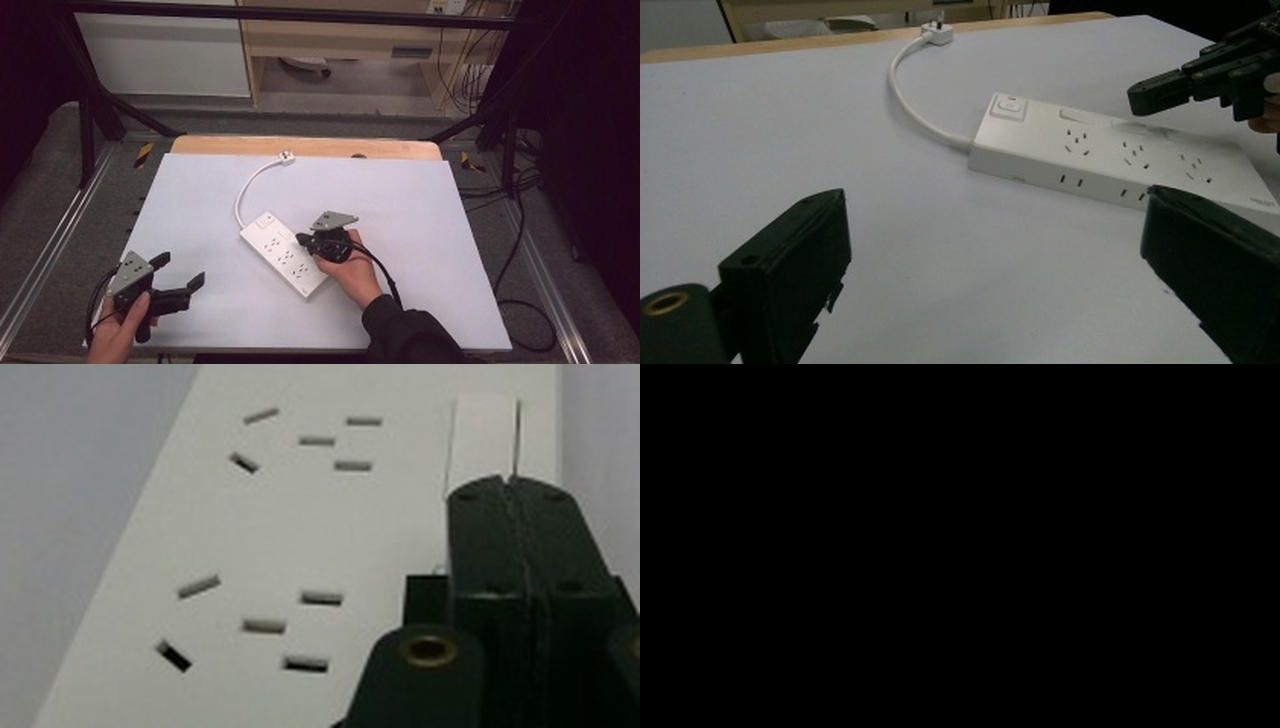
**Pixel x=283, y=706 vs the small white cover seen at x=482, y=436: is the first one nearer the camera?**
yes

**Pixel x=553, y=548 vs pixel x=326, y=638: is the first one nearer the camera?**
yes

**Pixel x=111, y=664 vs pixel x=593, y=619: is the first one nearer the camera?**
no

**Pixel x=76, y=378 vs pixel x=502, y=700: is the first one nearer the camera?**
no

